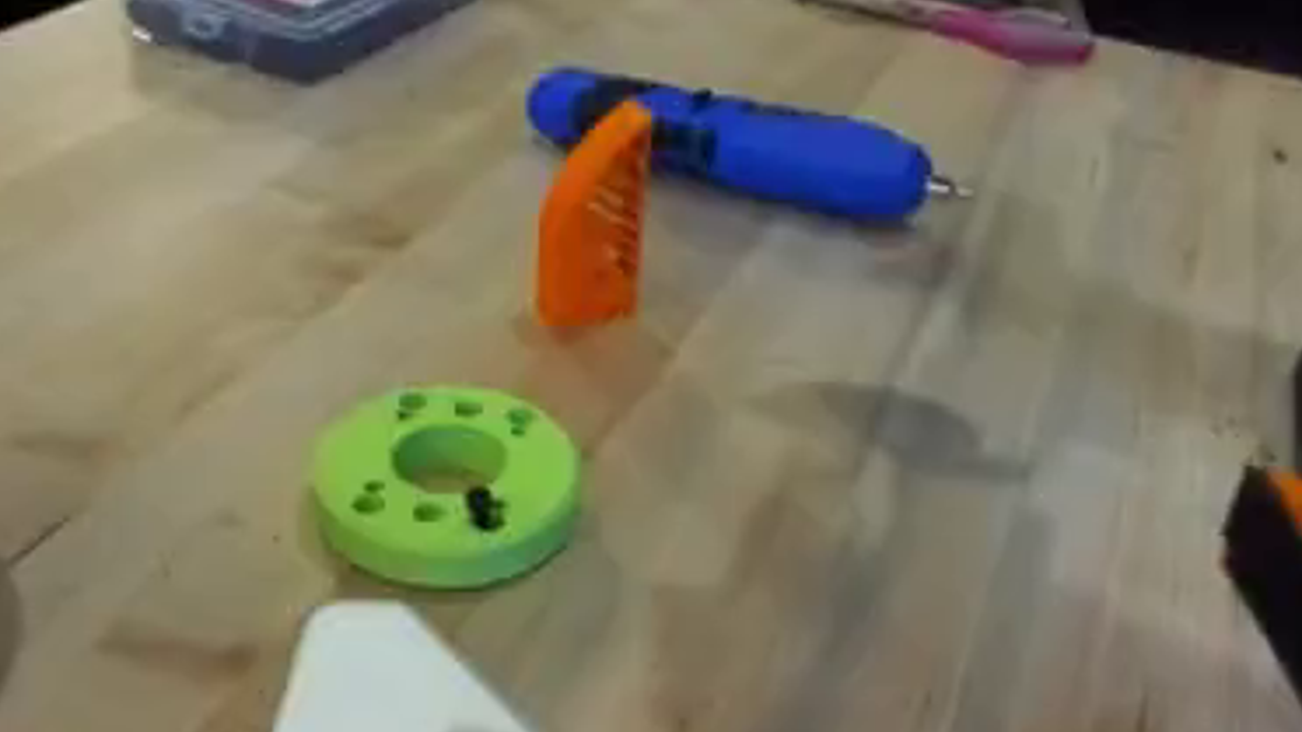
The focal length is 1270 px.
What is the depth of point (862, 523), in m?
0.45
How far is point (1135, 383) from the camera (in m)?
0.54
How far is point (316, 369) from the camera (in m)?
0.49
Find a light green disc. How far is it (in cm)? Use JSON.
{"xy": [435, 439], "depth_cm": 44.3}
